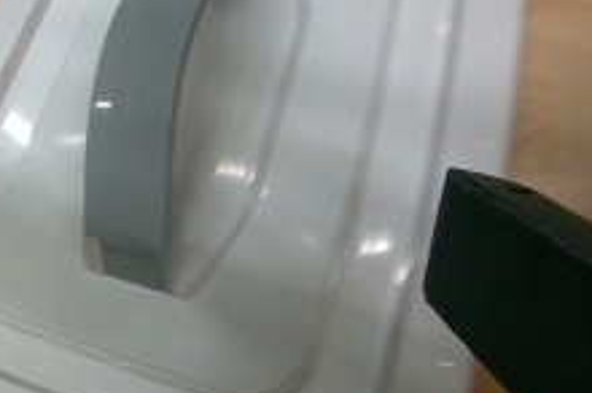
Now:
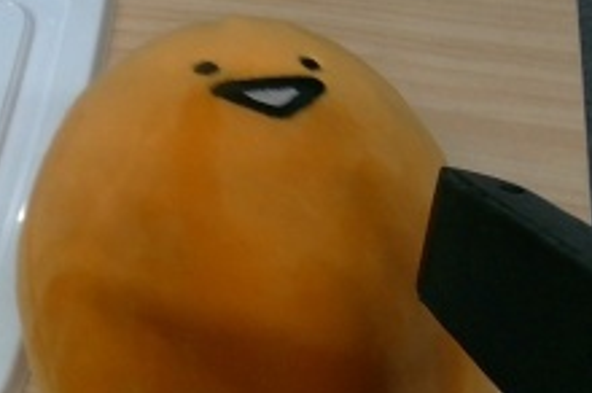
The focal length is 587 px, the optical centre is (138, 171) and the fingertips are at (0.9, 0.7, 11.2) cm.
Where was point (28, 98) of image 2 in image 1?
[407, 58]
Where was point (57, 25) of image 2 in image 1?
out of view
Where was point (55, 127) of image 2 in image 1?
[467, 113]
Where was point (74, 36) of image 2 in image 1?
out of view
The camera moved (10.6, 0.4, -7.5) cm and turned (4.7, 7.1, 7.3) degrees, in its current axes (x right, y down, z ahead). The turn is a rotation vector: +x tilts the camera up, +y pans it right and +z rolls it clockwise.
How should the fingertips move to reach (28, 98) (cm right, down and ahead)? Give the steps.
Match in image 1: (407, 58)
Lens distortion: small
Without the rotation = (407, 58) rotated by (-4.7, -7.1, -7.3) degrees = (308, 84)
Disparity in x = 308 - 28 = 280 px
Pixels from centre = 308 - 138 = 170 px
Depth = (focal length * move right - pixels from centre * move ahead) / disparity = (587 * 10.6 - 170 * (-7.5)) / 280 = (6222.2 - (-1275)) / 280 = 7497.2 / 280 = 26.8 cm
Right of the camera = (x - centre x) * depth / focal length = (28 - 138) * 26.8 / 587 = -5.0 cm
Down from the camera = (y - centre y) * depth / focal length = (98 - 171) * 26.8 / 587 = -3.3 cm
Offset = (right, down, depth) - fingertips = (-5.0, -3.3, 26.8) - (0.9, 0.7, 11.2) = (-5.9, -4.0, 15.6) cm
Is that point where the fingertips would close? no
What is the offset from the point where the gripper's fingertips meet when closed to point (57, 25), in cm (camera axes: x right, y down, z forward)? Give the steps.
Match in image 1: out of view, so can't triangulate
Depth by eye: about 28.1 cm
Right of the camera = (x - centre x) * depth / focal length = (57 - 138) * 28.1 / 587 = -3.9 cm
Down from the camera = (y - centre y) * depth / focal length = (25 - 171) * 28.1 / 587 = -7.0 cm
Offset = (right, down, depth) - fingertips = (-3.9, -7.0, 28.1) - (0.9, 0.7, 11.2) = (-4.8, -7.7, 16.9) cm
Is that point where the fingertips would close? no
